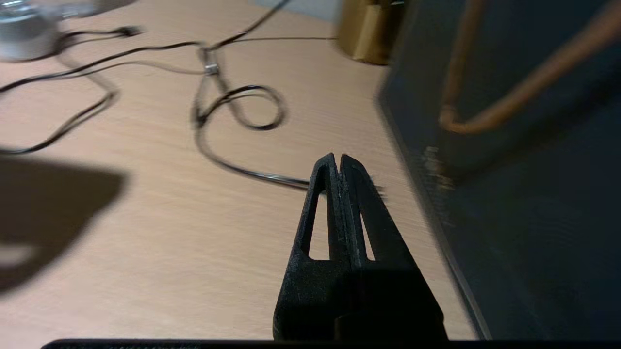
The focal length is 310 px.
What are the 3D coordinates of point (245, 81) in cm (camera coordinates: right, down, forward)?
(-8.1, -11.4, 37.9)

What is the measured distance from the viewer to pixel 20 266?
203mm

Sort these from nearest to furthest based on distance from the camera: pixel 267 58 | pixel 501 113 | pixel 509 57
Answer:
pixel 501 113
pixel 509 57
pixel 267 58

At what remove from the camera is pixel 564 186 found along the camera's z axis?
0.160 meters

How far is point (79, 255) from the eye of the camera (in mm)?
214

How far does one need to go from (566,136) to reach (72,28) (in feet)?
1.704

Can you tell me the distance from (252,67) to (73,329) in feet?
1.063

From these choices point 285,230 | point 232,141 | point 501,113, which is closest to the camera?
point 501,113

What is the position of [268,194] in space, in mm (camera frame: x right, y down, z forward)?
(-39, 17, 276)

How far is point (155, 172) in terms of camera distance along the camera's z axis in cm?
27.0

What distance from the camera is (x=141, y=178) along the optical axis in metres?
0.264

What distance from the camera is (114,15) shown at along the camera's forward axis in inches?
16.93

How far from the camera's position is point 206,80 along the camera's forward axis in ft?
1.206

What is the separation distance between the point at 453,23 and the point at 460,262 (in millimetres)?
185

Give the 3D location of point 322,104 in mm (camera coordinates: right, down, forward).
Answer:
(12, -85, 373)

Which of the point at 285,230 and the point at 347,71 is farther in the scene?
the point at 347,71

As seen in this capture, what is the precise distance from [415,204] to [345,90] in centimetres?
17.7

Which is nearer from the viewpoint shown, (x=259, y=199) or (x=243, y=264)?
(x=243, y=264)

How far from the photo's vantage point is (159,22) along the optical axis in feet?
1.429

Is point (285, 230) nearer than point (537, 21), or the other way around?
point (537, 21)

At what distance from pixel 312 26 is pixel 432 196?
1.189 ft

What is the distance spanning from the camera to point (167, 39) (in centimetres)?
40.9

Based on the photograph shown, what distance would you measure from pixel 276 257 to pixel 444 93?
0.179 metres
